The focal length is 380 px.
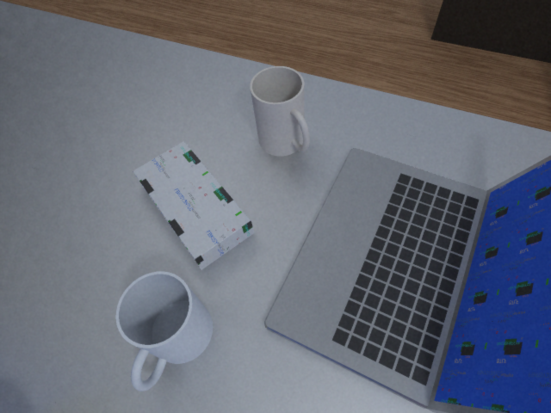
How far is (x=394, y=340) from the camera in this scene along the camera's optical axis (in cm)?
44.8

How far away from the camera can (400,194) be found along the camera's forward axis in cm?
54.7

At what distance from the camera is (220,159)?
2.023ft

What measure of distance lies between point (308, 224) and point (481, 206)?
9.42 inches

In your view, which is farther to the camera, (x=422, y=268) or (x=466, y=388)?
(x=422, y=268)

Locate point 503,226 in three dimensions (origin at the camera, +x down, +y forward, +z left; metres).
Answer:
(0.024, 0.460, -0.273)

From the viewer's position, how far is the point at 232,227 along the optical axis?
0.510 m

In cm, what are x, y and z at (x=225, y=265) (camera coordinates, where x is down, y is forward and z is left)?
(8.0, 52.4, 6.9)

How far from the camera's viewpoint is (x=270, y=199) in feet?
1.879

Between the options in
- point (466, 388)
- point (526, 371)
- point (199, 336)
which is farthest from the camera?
point (199, 336)

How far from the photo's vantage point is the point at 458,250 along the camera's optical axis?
0.498 metres

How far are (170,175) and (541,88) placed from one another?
1624 millimetres

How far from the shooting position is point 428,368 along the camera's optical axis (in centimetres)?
43.2

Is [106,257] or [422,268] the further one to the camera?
[106,257]

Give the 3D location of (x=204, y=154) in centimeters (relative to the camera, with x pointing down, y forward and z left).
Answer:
(-8.5, 62.4, 11.6)

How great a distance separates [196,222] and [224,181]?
102 millimetres

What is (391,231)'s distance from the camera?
520 mm

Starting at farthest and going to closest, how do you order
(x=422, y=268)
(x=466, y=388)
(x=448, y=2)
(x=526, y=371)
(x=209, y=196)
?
(x=448, y=2)
(x=209, y=196)
(x=422, y=268)
(x=466, y=388)
(x=526, y=371)

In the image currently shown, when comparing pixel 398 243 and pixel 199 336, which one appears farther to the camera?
pixel 398 243

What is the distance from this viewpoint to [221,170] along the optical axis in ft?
1.986

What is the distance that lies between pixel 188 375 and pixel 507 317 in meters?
0.352

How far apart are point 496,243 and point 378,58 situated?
143.6 cm

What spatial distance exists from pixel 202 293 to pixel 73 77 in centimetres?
52.7
